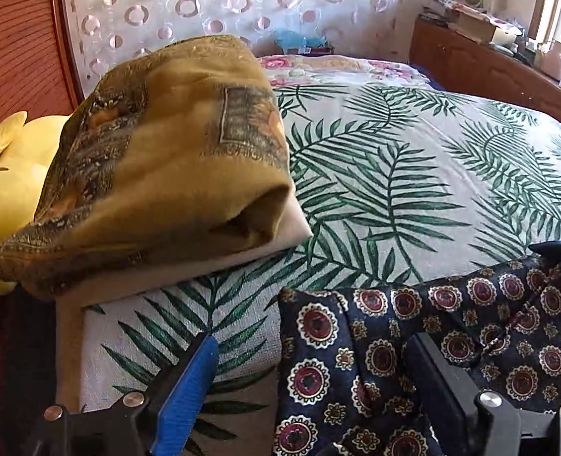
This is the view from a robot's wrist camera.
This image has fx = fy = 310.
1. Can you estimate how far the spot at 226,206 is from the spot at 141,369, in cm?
The distance is about 8 centimeters.
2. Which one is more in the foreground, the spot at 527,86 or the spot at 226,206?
That's the spot at 226,206.
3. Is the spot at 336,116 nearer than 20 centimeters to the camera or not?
No.
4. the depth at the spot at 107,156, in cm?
16 centimeters, roughly.
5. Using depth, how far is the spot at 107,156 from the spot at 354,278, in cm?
15 centimeters or so.
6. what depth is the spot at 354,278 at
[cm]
Roughly 14 centimeters.
